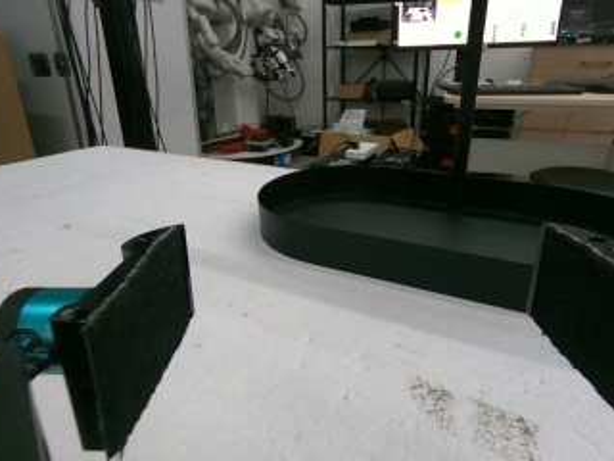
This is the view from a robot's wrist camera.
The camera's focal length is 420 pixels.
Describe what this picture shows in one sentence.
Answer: A robot gripper's two dark jaws reach over a white surface with a black, round-ended tray on it, in a cluttered room with shelves, monitors and a robotic arm in the background.
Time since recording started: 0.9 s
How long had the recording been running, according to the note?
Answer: 0.9 seconds
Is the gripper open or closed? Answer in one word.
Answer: Open
What depth does the camera see the black oval tray located at (371, 246) at, in cm? Tell me briefly.
Answer: Approximately 25.8 centimetres.
Depth to the spot at (553, 152), please. Use cm. Tell me briefly.
Answer: Roughly 170.1 centimetres.
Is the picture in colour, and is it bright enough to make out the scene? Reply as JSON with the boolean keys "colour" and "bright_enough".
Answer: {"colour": true, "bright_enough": true}
